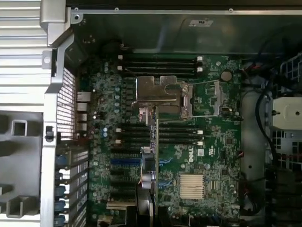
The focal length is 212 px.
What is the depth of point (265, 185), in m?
0.386
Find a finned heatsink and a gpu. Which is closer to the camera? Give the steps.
Finned heatsink: at (196, 188), depth ≈ 38.8 cm
Gpu: at (153, 177), depth ≈ 13.6 cm
Depths: 13.6 < 38.8
Closer to the camera: gpu
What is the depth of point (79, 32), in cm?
28.2
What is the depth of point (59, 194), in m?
0.264
